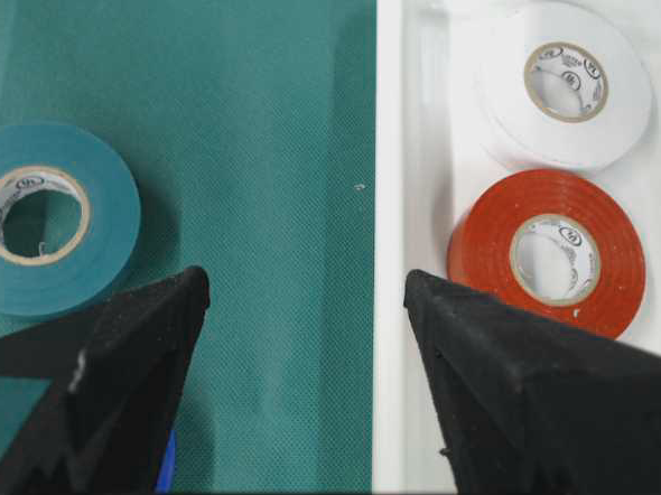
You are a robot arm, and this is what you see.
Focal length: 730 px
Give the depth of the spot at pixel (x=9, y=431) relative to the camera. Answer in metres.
0.077 metres.

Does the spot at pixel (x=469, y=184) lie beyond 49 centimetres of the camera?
No.

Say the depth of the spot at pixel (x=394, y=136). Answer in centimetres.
25.9 centimetres.

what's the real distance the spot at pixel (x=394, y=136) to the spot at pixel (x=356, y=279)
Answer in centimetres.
6.0 centimetres.

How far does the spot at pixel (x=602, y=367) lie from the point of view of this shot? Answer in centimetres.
9.2 centimetres.

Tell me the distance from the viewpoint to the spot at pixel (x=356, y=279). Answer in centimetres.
28.7 centimetres.

